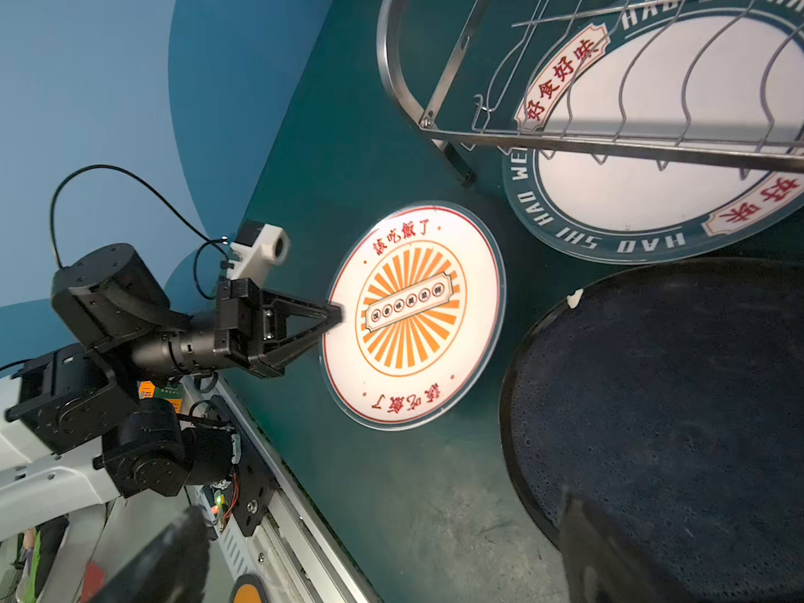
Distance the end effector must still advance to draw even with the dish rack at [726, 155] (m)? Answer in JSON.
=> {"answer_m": 0.114}
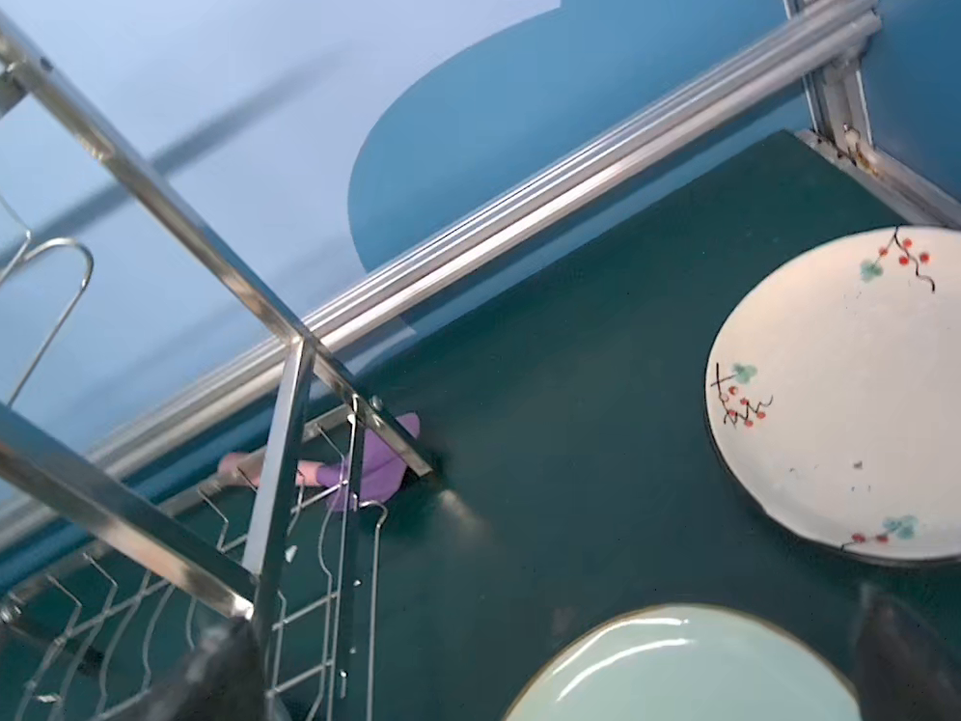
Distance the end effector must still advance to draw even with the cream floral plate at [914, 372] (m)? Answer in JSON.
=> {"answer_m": 0.231}
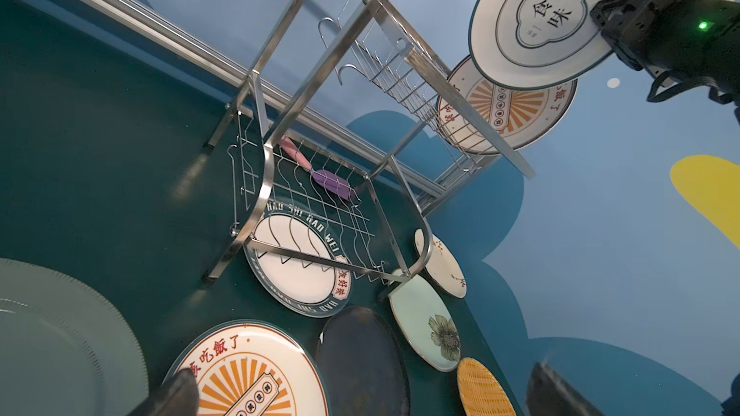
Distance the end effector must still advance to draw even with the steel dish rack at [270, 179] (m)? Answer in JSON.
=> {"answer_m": 0.250}
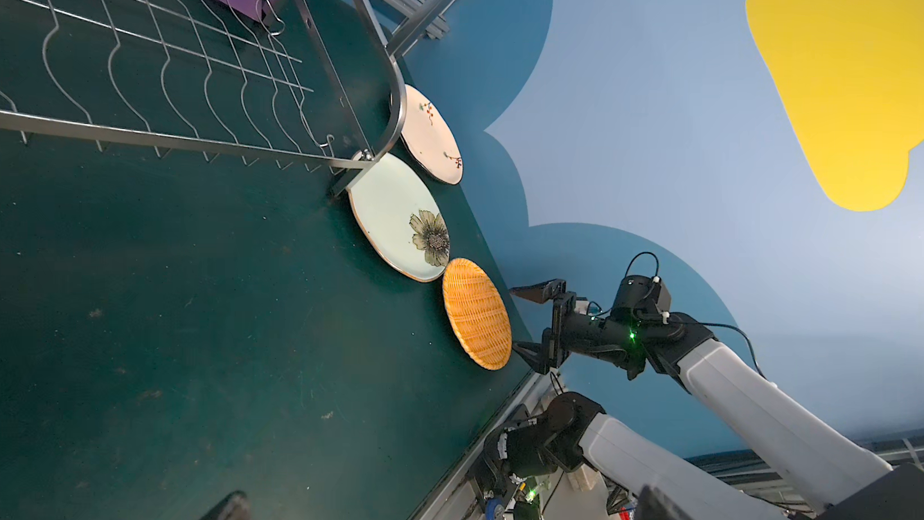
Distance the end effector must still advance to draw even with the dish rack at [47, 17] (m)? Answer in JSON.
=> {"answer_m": 0.289}
